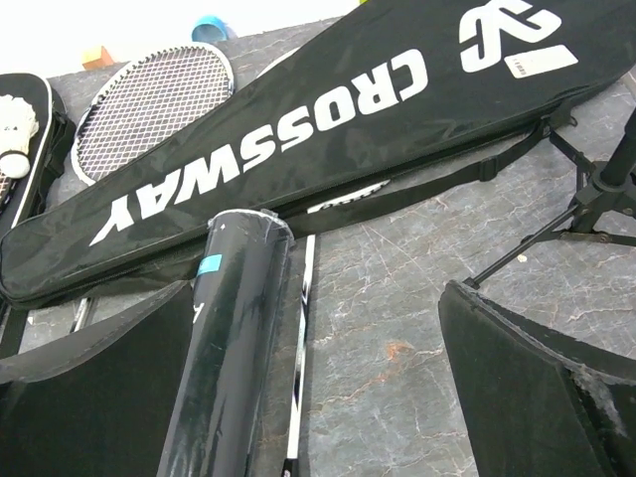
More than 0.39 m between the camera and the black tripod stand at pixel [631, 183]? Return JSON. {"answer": false}
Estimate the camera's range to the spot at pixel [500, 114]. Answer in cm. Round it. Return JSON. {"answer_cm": 39}
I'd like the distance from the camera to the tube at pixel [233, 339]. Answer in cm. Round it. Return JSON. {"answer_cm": 29}
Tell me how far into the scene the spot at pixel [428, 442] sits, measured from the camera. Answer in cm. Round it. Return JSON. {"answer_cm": 28}
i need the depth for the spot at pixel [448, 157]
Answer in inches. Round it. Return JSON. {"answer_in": 15}
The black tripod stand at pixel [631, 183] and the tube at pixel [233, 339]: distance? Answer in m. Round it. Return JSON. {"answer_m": 0.28}
